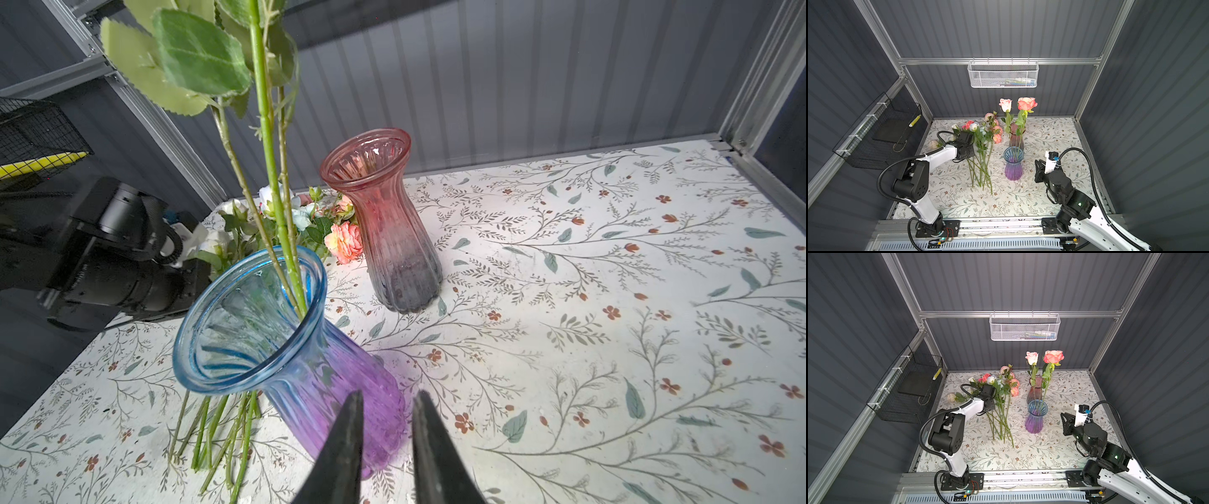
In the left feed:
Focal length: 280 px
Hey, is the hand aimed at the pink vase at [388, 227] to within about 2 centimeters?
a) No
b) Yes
a
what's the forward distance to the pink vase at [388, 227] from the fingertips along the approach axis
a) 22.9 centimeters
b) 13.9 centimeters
a
